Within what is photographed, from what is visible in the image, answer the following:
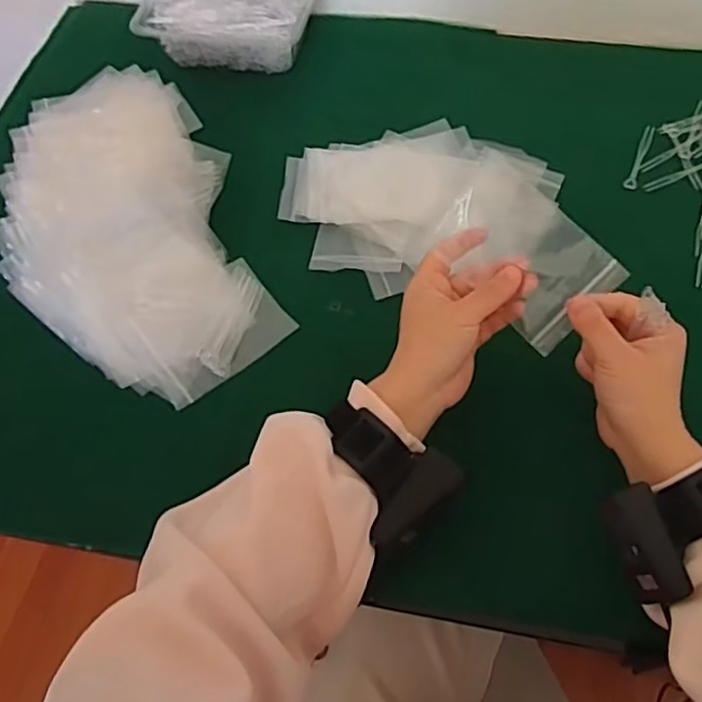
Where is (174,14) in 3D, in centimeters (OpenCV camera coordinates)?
(-17.4, -33.6, 69.4)

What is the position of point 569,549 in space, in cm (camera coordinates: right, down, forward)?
(17.5, 15.8, 49.3)

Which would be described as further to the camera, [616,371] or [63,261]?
[63,261]

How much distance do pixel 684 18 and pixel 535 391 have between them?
46.8 centimetres

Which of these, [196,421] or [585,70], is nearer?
[196,421]

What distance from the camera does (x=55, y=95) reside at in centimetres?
69.2

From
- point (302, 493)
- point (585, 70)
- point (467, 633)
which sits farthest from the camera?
point (585, 70)

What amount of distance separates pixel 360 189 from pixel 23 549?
104.1 cm

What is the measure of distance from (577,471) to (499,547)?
89 millimetres

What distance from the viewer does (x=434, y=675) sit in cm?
54.6

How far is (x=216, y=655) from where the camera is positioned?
13.55 inches

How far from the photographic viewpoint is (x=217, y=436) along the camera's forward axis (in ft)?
1.689

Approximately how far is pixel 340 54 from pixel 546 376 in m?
0.433

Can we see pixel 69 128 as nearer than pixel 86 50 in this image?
Yes

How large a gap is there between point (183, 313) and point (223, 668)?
28.2cm

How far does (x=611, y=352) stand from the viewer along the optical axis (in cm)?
41.0

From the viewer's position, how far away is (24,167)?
1.888 ft

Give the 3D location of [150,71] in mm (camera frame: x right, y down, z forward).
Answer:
(-205, -289, 718)

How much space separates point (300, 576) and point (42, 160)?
16.03 inches

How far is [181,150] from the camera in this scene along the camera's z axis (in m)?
0.611

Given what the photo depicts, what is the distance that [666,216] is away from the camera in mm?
563

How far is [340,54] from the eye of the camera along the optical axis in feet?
2.362

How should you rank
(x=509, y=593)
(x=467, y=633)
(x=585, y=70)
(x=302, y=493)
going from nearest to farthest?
(x=302, y=493) < (x=509, y=593) < (x=467, y=633) < (x=585, y=70)
